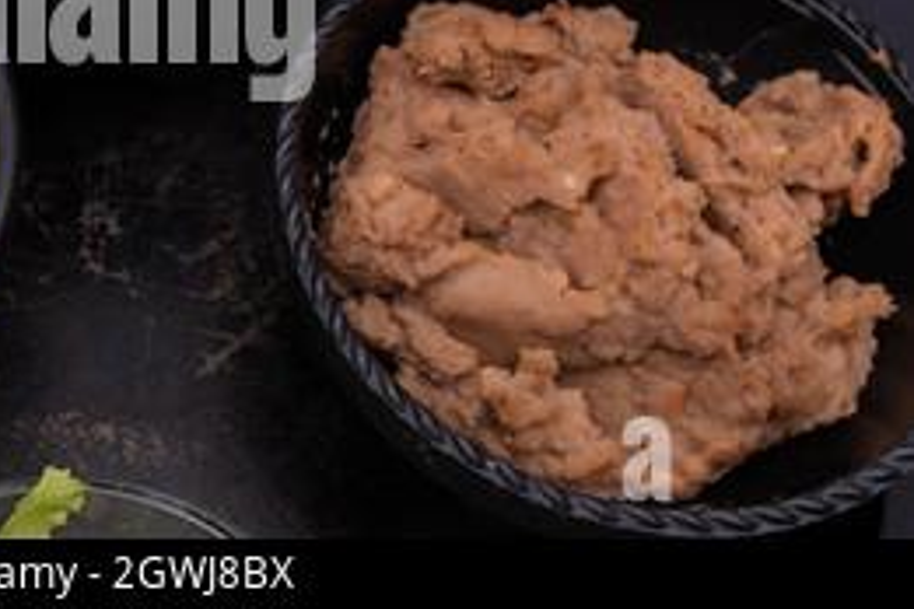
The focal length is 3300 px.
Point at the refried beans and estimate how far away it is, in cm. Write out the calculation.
Position in the image: (604, 243)
Edges: (344, 166), (877, 320)
Size in the image = sqrt((877 - 344)**2 + (320 - 166)**2) = 555 px
Real size ~ 11.2 cm
Distance from the camera = focal length * real size / size in the image = 3300 * 11.2 / 555 = 66.6 cm
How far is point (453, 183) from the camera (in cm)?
67.2
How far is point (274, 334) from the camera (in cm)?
72.1
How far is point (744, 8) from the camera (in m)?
0.712
